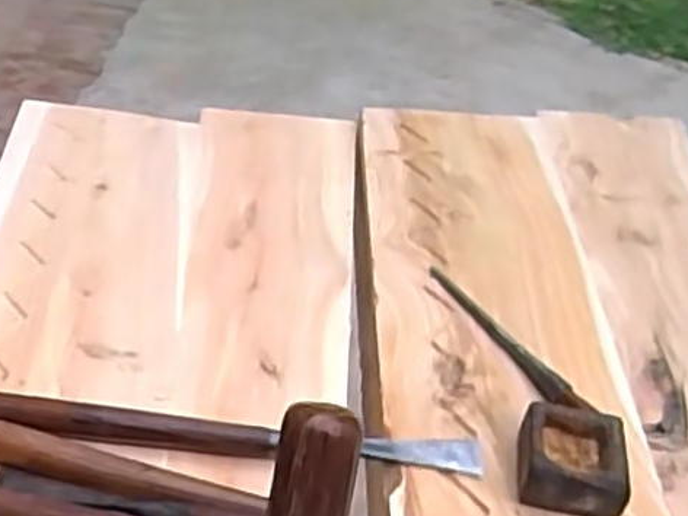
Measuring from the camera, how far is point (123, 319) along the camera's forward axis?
20.72 inches

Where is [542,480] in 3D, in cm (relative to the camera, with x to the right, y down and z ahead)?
(9.4, 10.5, 44.0)

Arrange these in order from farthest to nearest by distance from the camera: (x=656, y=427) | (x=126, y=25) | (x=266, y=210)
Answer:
(x=126, y=25)
(x=266, y=210)
(x=656, y=427)

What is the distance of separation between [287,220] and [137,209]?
10.1 cm

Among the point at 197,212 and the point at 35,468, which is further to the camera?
the point at 197,212

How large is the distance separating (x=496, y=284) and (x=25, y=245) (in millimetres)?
296

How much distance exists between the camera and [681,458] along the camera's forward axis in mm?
485

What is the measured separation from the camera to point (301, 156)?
2.265ft

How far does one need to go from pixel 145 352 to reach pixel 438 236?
0.21 meters

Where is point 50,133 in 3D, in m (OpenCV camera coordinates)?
(-0.215, -0.091, 0.661)

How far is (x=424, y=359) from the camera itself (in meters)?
0.52

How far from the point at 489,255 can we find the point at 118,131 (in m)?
0.29

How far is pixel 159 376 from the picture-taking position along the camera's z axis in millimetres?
497

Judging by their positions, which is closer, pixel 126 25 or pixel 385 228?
pixel 385 228

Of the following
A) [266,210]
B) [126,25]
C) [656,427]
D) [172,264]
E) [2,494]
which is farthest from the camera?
[126,25]

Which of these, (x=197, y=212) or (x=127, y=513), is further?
(x=197, y=212)

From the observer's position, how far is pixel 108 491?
426 mm

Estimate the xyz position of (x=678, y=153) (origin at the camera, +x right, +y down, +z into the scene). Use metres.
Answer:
(0.257, -0.080, 0.705)

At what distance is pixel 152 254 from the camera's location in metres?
0.57

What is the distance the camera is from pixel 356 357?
597 mm

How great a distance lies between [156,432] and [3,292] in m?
0.15

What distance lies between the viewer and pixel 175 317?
530 millimetres

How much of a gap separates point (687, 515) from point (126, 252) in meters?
0.35
